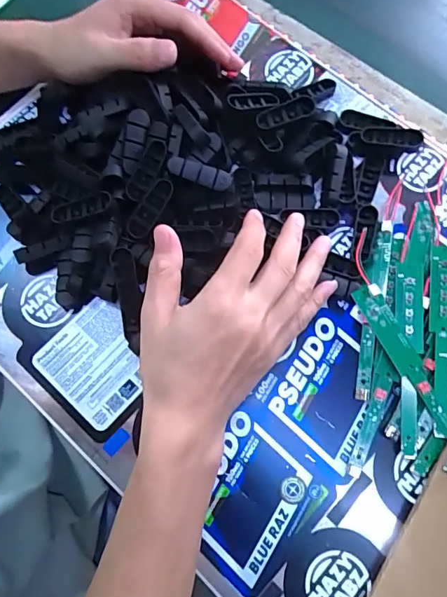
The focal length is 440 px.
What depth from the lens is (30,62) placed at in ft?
1.231

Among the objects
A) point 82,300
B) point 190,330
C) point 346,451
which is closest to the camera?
point 190,330

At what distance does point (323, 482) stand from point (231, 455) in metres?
0.067

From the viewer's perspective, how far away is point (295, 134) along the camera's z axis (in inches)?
13.98

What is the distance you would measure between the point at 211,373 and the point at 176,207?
0.456 feet

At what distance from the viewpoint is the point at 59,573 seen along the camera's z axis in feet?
1.564

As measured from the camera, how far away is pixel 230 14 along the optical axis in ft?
1.449

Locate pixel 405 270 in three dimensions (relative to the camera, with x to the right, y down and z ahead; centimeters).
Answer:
(13.8, -2.1, 33.2)

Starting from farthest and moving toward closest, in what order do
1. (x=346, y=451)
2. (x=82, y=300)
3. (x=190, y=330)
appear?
(x=82, y=300) → (x=346, y=451) → (x=190, y=330)

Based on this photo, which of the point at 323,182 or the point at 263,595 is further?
the point at 323,182

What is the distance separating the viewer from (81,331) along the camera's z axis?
13.30 inches

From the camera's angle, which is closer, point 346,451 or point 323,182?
point 346,451

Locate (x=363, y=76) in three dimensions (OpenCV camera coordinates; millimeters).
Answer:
(129, -205, 408)

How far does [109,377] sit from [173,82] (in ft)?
0.809

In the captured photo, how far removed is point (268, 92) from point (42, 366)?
283 mm

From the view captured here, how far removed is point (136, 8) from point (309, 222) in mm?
211

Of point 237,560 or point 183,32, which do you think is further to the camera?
point 183,32

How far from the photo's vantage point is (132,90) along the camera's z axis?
34.9 centimetres

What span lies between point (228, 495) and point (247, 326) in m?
0.125

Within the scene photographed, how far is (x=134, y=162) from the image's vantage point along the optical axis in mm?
342

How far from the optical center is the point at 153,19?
1.126 ft

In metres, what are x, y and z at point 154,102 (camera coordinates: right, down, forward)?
(-0.054, -0.153, 0.345)

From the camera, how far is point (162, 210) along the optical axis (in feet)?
1.089
